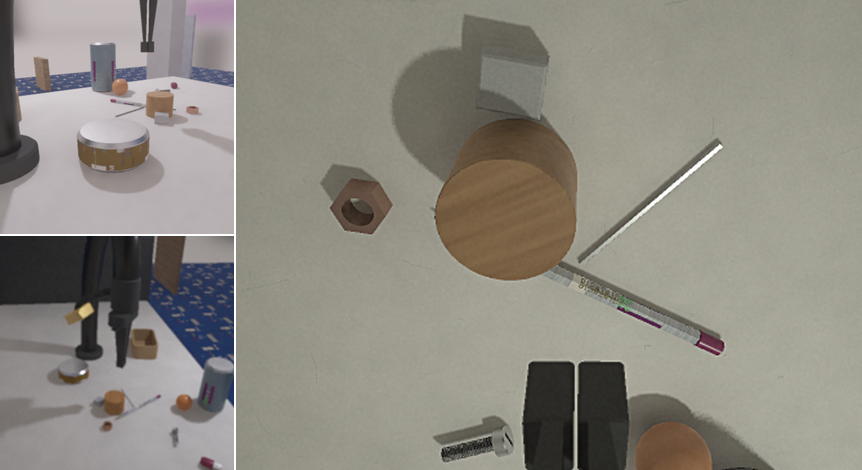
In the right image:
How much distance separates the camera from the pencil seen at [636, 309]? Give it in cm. roughly 25.1 cm
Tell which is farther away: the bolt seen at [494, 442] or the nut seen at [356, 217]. the bolt
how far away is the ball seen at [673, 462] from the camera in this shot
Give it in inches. roughly 10.5 in
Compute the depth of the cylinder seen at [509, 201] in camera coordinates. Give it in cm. roughly 18.9 cm
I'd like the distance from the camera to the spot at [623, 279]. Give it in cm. roughly 25.1 cm
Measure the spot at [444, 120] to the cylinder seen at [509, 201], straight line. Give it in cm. roughly 5.0 cm
